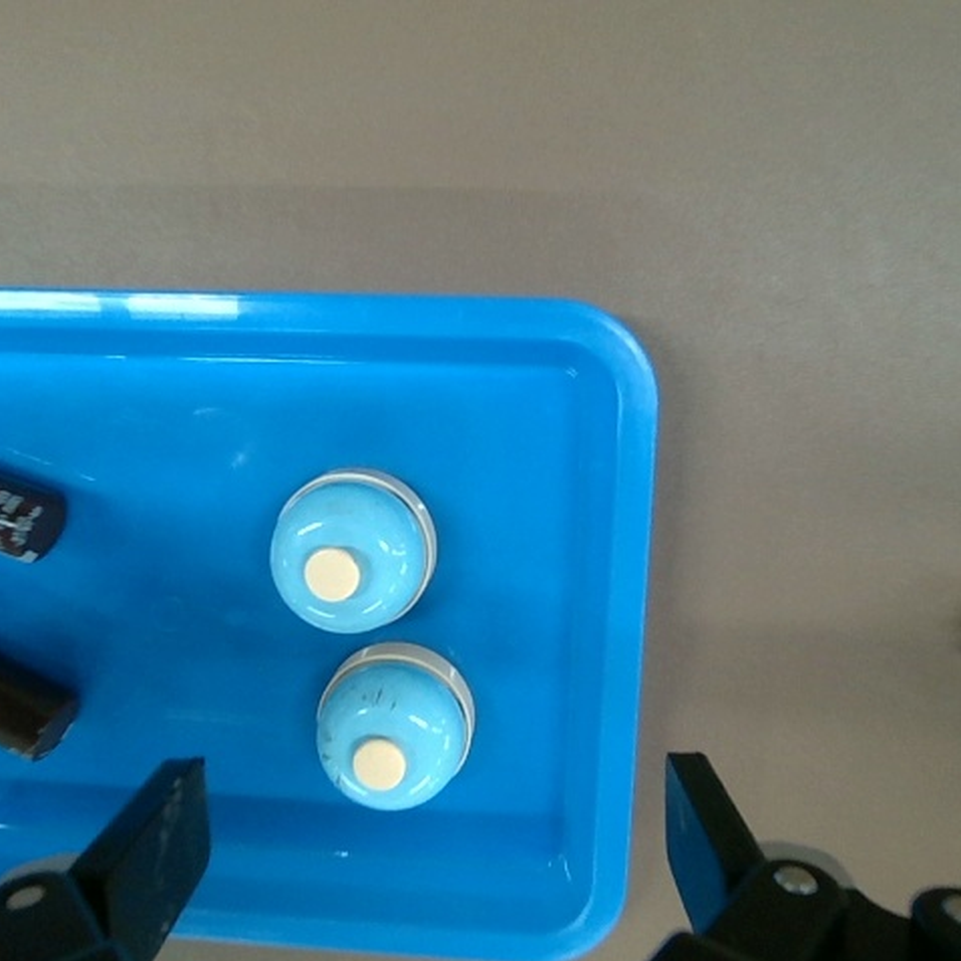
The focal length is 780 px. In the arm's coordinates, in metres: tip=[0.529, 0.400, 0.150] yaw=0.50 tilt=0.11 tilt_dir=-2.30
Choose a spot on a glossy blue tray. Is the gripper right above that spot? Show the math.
Glossy blue tray: pixel (175, 413)
Where the gripper would land: (496, 574)
Error right in the image ≈ -0.131 m
Error up in the image ≈ 0.066 m
Image right, in the arm's axes = (cos(yaw), sin(yaw)) = (cos(0.50), sin(0.50)) = (0.878, 0.479)
Image up, in the arm's axes = (-sin(yaw), cos(yaw)) = (-0.479, 0.878)
Move = error right × image right + error up × image up = -0.131 × (0.878, 0.479) + 0.066 × (-0.479, 0.878) = (-0.147, -0.005) m
New position = tip + move = (0.529, 0.400) + (-0.147, -0.005) = (0.382, 0.395) m
Length of the move = √((-0.147)² + (-0.005)²) = 0.147 m
Lined up (within 0.02 m)? 0.147 ≥ 0.02, so no
